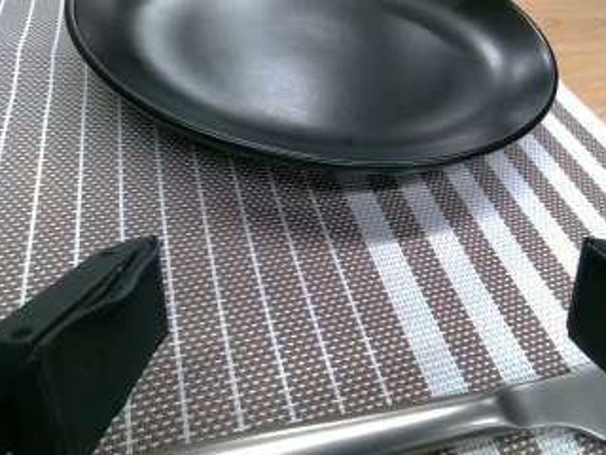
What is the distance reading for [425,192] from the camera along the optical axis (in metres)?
0.157

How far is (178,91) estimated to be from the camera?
166mm

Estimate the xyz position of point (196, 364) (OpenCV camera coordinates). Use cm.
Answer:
(-2.8, 3.6, 11.0)

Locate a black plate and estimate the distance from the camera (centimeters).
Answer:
(307, 76), 18.9 centimeters

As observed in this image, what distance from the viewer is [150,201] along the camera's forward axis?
14.2 centimetres

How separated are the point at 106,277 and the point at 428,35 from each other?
21.4 cm

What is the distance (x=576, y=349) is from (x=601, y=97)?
165mm

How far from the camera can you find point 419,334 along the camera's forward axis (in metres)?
0.121

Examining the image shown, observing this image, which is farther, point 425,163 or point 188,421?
point 425,163

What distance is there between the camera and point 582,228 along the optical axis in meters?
0.154

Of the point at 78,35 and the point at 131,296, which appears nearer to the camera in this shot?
the point at 131,296

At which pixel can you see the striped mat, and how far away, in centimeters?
(260,275), 12.8 centimeters

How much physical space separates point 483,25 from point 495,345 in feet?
0.580

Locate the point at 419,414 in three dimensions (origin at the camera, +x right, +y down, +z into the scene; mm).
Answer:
(30, 48, 105)

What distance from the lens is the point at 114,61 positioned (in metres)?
0.151

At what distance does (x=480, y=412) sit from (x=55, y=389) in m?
0.098

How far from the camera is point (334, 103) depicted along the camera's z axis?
0.178 m

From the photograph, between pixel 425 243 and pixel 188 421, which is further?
pixel 425 243

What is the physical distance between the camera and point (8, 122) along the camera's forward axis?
15.9 cm

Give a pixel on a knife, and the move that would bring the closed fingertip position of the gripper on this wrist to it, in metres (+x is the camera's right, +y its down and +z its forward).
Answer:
(421, 431), offset (0.013, 0.044, -0.010)
